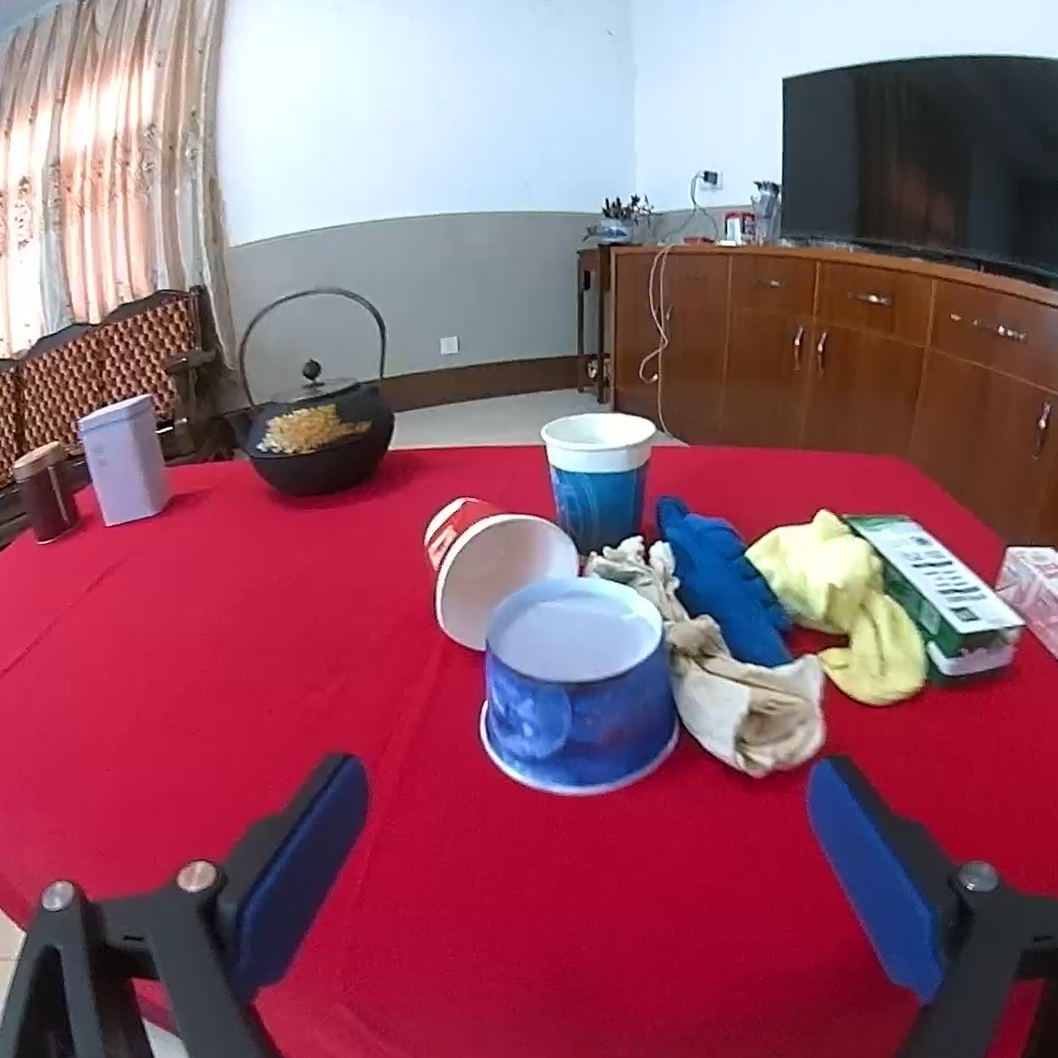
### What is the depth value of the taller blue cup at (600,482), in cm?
31.8 cm

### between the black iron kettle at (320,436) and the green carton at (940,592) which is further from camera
the black iron kettle

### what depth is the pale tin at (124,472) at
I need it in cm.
43.1 cm

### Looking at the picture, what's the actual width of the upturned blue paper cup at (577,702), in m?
0.071 m

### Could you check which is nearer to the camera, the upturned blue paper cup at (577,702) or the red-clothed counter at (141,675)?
the upturned blue paper cup

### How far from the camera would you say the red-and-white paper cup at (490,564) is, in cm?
26.8 cm

